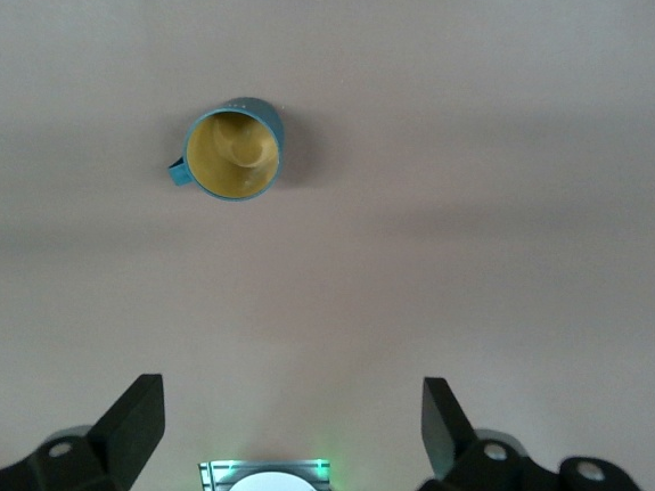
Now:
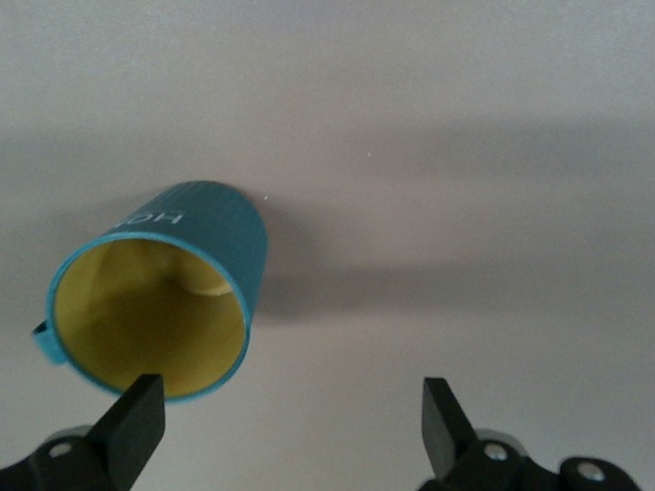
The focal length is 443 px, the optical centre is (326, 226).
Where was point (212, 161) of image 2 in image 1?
[253, 84]
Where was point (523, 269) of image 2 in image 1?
[437, 148]
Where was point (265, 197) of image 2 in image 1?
[284, 106]
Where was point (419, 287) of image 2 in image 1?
[376, 161]
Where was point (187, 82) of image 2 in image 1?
[239, 38]
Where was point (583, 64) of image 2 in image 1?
[461, 23]
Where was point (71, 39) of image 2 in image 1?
[175, 14]
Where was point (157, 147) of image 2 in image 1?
[222, 77]
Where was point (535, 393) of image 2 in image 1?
[452, 232]
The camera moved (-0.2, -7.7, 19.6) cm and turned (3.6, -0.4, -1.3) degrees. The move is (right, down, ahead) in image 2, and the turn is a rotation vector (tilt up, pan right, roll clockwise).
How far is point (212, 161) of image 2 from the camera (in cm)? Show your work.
In image 1: (253, 84)
Lens distortion: small
Corrected for the turn = (253, 84) rotated by (-3.6, 0.4, 1.3) degrees = (260, 113)
Parallax in x = 260 - 212 = 48 px
Pixels from centre = 260 - 326 = -66 px
Depth = (focal length * move right - pixels from centre * move ahead) / parallax = (443 * (-0.2) - (-66) * 19.6) / 48 = (-88.6 - (-1293.6)) / 48 = 1205 / 48 = 25.1 cm
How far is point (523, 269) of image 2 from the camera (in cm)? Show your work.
In image 1: (437, 148)
Lens distortion: small
Corrected for the turn = (437, 148) rotated by (-3.6, 0.4, 1.3) degrees = (441, 179)
Parallax in y = 179 - 269 = -90 px
Pixels from centre = 179 - 226 = -47 px
Depth = (focal length * move down - pixels from centre * move ahead) / parallax = (443 * (-7.7) - (-47) * 19.6) / (-90) = (-3411.1 - (-921.2)) / (-90) = -2489.9 / (-90) = 27.7 cm
